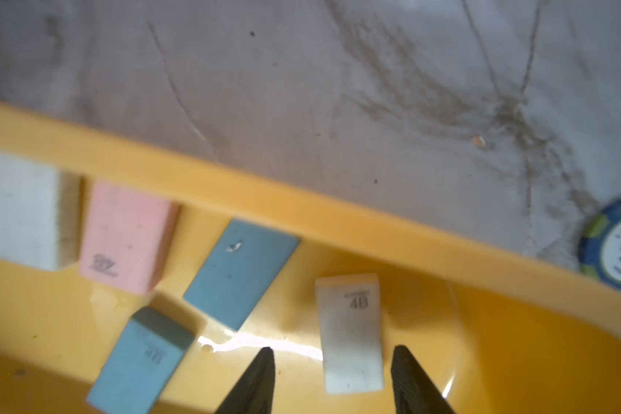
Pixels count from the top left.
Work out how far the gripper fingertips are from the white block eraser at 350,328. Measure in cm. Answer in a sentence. The gap between the jaw tips and the white block eraser at 350,328 is about 1.3 centimetres.
